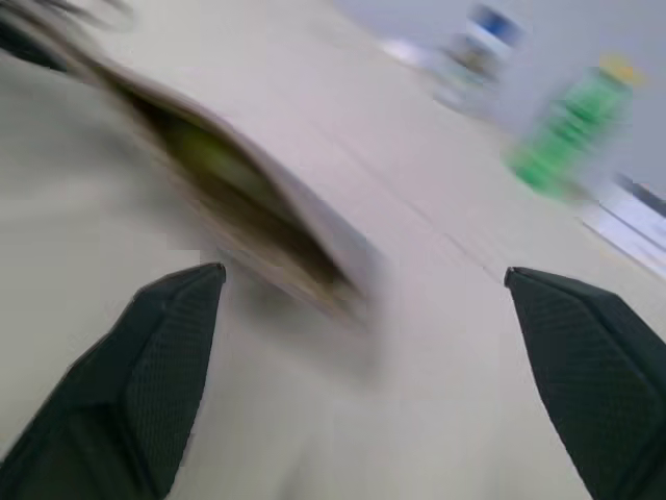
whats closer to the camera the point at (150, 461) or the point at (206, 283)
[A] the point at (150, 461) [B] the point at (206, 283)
A
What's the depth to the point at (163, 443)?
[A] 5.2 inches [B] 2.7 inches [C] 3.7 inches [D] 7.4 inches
B
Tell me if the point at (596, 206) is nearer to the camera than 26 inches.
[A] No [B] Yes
B
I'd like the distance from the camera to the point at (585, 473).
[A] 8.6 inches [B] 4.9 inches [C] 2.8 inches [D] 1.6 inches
C
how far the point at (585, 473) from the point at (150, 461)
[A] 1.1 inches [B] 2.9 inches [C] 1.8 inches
B
